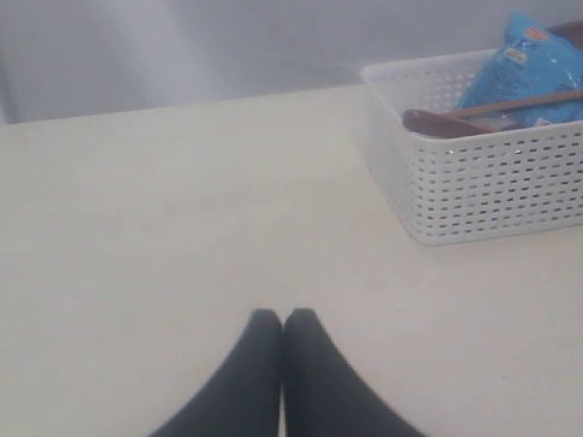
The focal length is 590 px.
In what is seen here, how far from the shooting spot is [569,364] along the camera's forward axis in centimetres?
36.7

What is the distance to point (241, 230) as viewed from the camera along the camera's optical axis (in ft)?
1.64

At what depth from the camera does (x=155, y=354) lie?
39.1 centimetres

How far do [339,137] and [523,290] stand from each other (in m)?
0.27

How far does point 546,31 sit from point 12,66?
0.56 m

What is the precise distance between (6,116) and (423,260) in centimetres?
52.7

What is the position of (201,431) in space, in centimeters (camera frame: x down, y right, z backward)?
(2.5, -1.1, -7.1)

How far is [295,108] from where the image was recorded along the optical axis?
692 millimetres

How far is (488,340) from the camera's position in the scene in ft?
1.27

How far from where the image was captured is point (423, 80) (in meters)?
0.55

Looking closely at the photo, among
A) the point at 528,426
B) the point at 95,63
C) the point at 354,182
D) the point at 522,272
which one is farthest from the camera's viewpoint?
the point at 95,63

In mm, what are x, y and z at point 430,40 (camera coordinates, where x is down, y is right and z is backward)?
(-223, 174, -740)

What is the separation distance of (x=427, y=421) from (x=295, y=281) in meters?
0.14

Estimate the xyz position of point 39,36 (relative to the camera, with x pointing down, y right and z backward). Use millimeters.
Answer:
(-202, -279, -656)

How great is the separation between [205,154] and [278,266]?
0.667ft

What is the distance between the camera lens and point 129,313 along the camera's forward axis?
1.393ft

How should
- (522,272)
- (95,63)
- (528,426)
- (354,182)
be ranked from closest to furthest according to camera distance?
(528,426)
(522,272)
(354,182)
(95,63)

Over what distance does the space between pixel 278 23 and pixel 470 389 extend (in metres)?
0.49

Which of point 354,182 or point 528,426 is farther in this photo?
point 354,182

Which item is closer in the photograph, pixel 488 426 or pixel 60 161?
pixel 488 426

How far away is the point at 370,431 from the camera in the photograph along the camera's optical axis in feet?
0.24

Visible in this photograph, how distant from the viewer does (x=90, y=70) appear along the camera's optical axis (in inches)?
27.06

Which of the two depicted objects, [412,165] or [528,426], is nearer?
[528,426]
